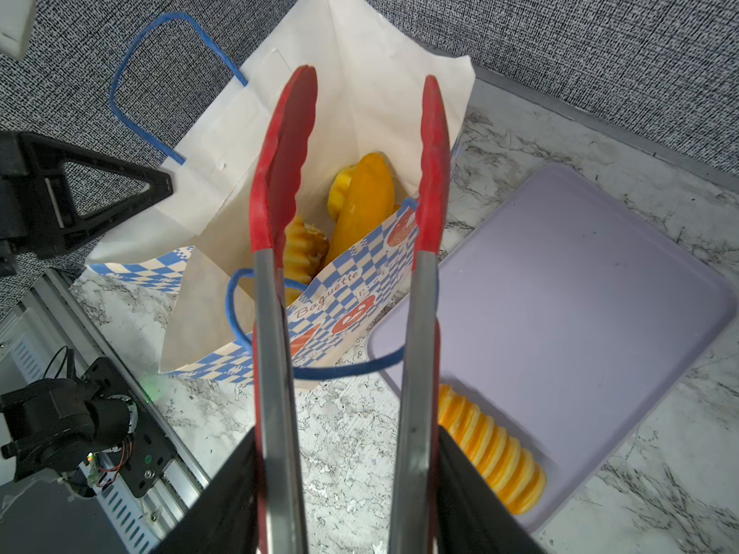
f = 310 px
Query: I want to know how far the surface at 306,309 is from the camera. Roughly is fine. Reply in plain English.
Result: As far as I can tell, the surface at 306,309 is 195 millimeters from the camera.
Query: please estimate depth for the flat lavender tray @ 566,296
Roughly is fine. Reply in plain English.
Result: Looking through the camera, the flat lavender tray @ 566,296 is about 419 millimeters away.
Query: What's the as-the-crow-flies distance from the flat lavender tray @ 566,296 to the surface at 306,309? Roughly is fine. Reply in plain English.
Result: A straight line from the flat lavender tray @ 566,296 to the surface at 306,309 would be 368 millimeters long.
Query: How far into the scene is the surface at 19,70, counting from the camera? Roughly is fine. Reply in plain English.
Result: The camera sees the surface at 19,70 at a depth of 379 millimeters.
